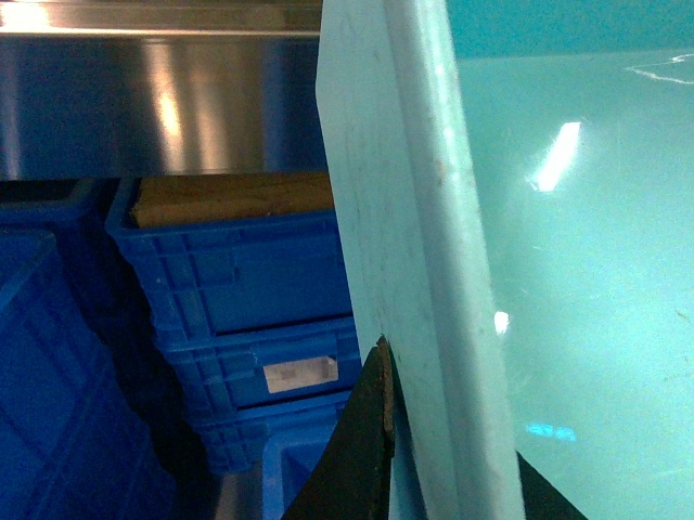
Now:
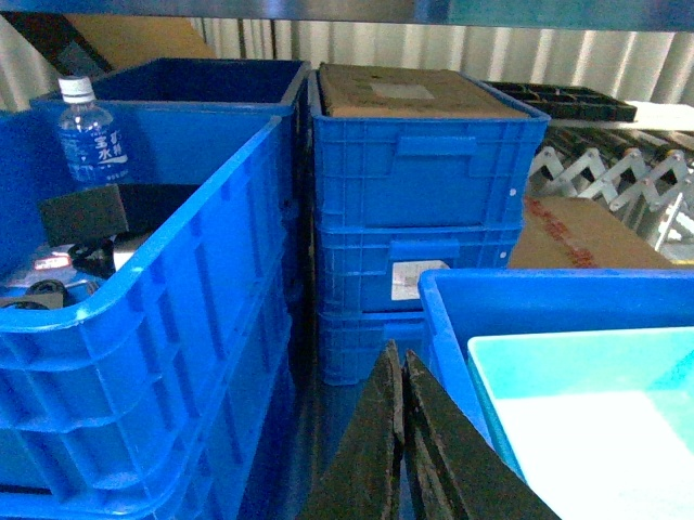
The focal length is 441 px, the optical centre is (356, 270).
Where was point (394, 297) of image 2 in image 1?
[271, 390]
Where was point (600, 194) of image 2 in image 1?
hidden
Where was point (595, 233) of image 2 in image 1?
hidden
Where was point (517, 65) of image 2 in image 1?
hidden
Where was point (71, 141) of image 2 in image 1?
out of view
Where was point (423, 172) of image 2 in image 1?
[277, 273]
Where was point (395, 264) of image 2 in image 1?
[264, 367]
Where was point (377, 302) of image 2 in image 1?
[253, 398]
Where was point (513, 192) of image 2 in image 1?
hidden
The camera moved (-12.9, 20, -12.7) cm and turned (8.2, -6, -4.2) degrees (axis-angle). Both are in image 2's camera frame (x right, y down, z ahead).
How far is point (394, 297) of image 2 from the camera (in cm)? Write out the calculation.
Match in image 1: (271, 390)
Lens distortion: small
With the camera's turn undone = (271, 390) rotated by (-8.2, 6, 4.2) degrees = (304, 453)
Parallax in y = 453 - 297 = 156 px
Pixels from centre = 453 - 270 = 183 px
Depth = (focal length * move down - pixels from centre * move ahead) / parallax = (441 * 20 - 183 * (-12.7)) / 156 = (8820 - (-2324.1)) / 156 = 11144.1 / 156 = 71.4 cm
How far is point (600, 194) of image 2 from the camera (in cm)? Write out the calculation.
Match in image 1: hidden, so can't triangulate
Depth by eye ~ 115.8 cm
